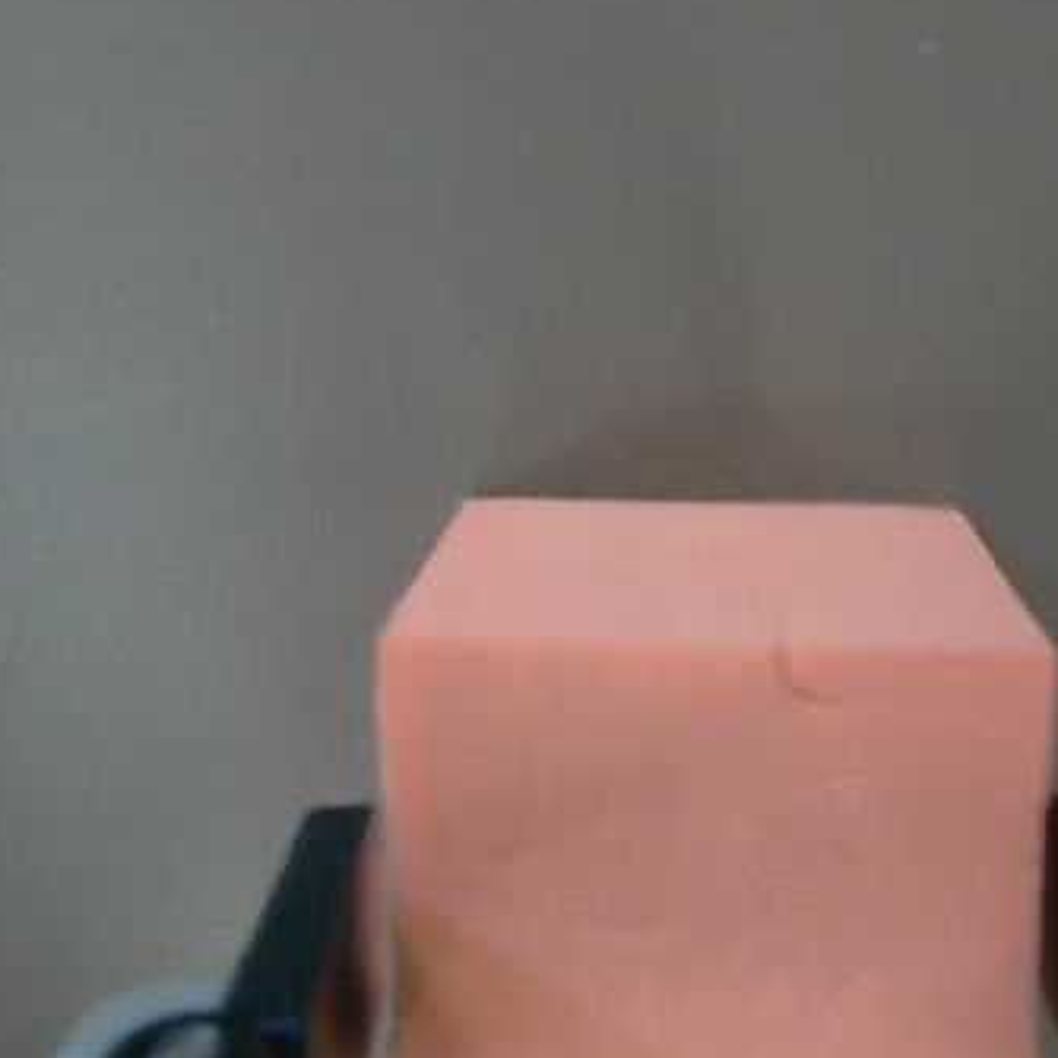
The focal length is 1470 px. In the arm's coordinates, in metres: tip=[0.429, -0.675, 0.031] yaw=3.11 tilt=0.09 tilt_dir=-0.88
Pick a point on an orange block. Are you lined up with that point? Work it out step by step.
Orange block: pixel (717, 812)
Where the gripper would land: (705, 866)
Gap right in the image ≈ 0.000 m
Gap up in the image ≈ 0.017 m
Image right, in the arm's axes = (cos(yaw), sin(yaw)) = (cos(3.11), sin(3.11)) = (-1.000, 0.032)
Image up, in the arm's axes = (-sin(yaw), cos(yaw)) = (-0.032, -1.000)
Move = gap right × image right + gap up × image up = 0.000 × (-1.000, 0.032) + 0.017 × (-0.032, -1.000) = (-0.001, -0.017) m
Goal = tip + move = (0.429, -0.675) + (-0.001, -0.017) = (0.428, -0.692) m
Length of the move = √((-0.001)² + (-0.017)²) = 0.017 m
Lined up (within 0.02 m)? 0.017 < 0.02, so yes
